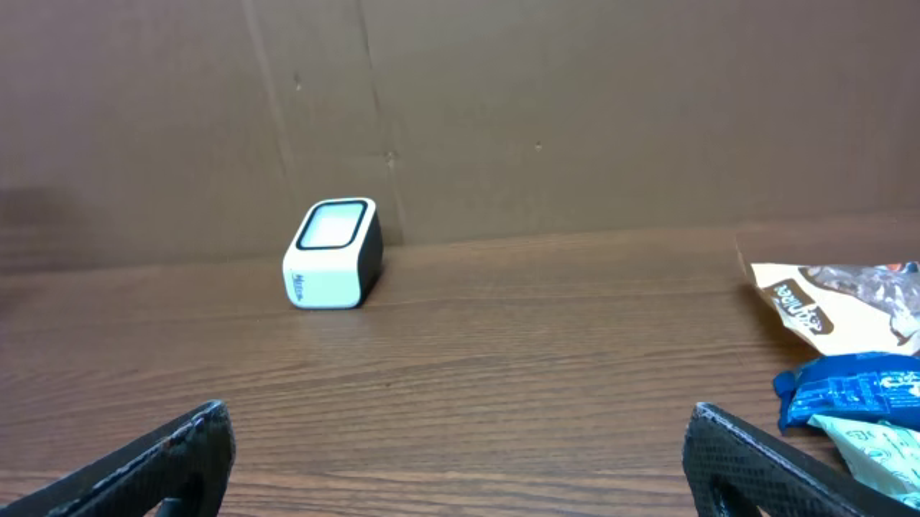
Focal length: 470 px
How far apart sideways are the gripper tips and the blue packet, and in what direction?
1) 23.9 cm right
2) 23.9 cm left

1

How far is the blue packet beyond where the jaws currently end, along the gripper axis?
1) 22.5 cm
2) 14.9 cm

2

